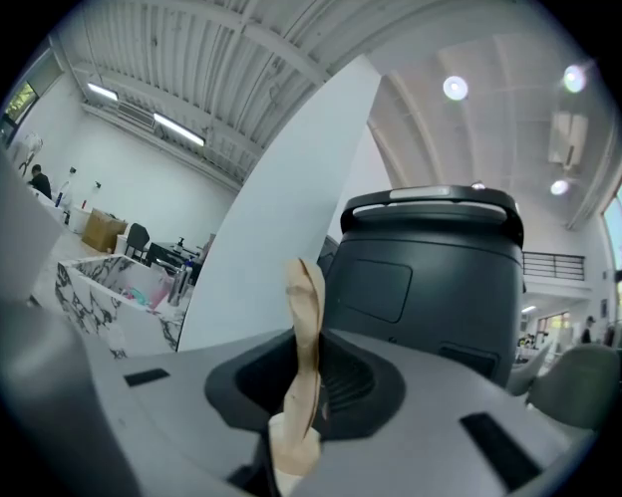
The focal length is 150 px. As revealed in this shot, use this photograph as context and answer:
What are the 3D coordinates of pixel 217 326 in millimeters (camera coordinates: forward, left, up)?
(248, 184, -152)

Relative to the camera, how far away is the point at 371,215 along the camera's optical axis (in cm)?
39.3

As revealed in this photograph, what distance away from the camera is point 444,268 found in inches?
9.36

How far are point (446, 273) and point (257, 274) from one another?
0.38 m

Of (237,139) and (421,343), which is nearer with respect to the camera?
(421,343)

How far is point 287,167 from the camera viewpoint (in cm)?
33.6

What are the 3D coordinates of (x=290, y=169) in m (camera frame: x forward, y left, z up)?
(0.341, 0.049, 0.191)

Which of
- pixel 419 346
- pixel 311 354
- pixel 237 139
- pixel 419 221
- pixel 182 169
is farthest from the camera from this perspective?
pixel 182 169

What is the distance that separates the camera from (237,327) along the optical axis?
0.27 metres

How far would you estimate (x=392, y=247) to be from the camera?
0.34 metres

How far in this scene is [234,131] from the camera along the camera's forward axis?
205.8cm

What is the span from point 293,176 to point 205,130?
117.28 inches

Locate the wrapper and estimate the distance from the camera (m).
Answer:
(304, 346), 0.092 m

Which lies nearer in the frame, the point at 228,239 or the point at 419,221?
the point at 228,239

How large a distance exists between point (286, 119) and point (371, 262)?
2309 mm

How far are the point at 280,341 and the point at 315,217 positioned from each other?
34.0 centimetres

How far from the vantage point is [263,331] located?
30.6 centimetres

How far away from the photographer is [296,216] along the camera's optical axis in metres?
0.35
